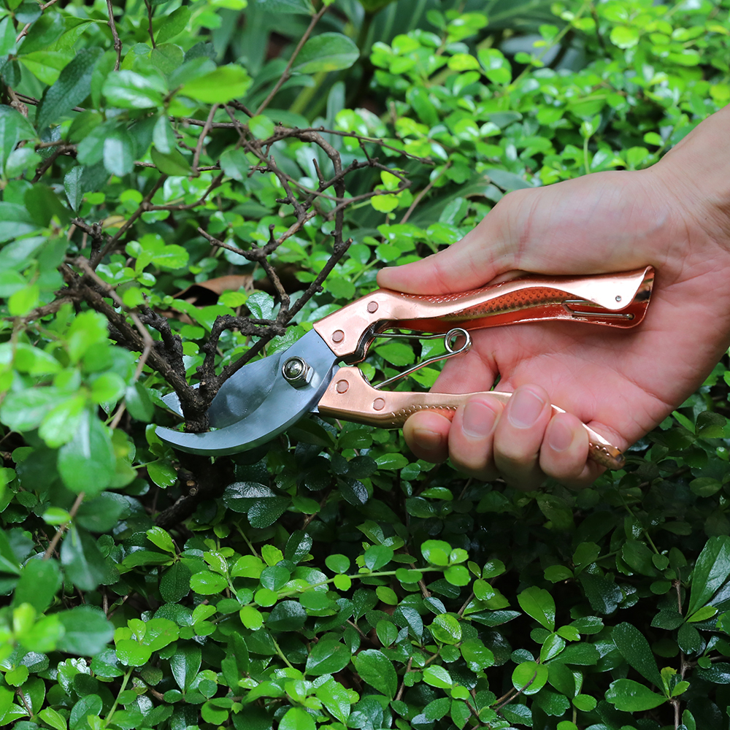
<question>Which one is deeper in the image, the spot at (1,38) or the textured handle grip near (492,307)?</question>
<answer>the textured handle grip near (492,307)</answer>
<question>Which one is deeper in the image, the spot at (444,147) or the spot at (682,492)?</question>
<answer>the spot at (444,147)</answer>
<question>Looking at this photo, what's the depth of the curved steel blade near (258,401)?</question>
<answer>approximately 379 millimetres</answer>
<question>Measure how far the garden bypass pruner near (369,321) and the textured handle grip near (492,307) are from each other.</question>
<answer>approximately 50 millimetres</answer>
